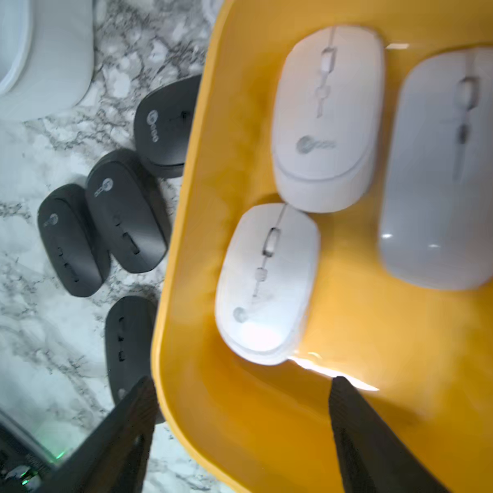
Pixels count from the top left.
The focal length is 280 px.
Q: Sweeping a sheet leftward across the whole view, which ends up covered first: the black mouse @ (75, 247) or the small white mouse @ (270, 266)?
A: the small white mouse
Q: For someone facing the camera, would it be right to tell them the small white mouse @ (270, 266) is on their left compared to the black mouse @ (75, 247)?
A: yes
